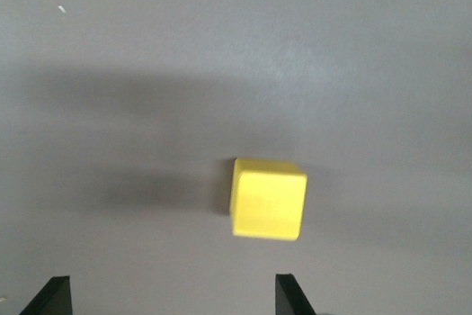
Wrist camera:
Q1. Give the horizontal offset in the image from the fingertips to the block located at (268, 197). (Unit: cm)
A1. 6.3 to the right

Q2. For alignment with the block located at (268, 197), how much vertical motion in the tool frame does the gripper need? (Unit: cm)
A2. 1.9 up

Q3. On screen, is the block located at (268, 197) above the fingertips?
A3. yes

